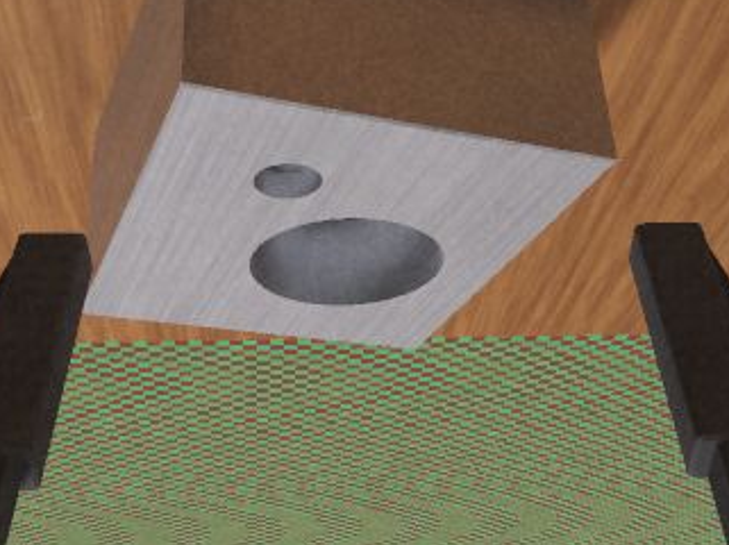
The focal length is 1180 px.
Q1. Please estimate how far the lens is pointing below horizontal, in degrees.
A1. 26 degrees.

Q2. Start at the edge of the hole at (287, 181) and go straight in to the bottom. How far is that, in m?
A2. 0.005 metres.

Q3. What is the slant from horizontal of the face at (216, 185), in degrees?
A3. 0 degrees.

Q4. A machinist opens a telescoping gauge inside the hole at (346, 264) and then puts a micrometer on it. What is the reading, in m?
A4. 0.038 metres.

